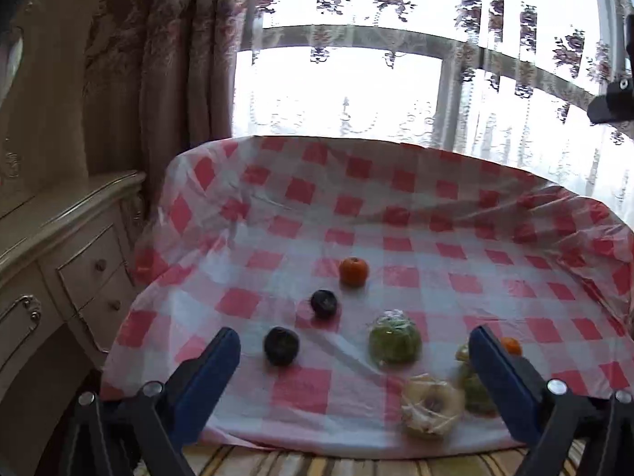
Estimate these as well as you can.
> Please work out how wide the orange at <352, 269> is. (in inches)
1.7 inches.
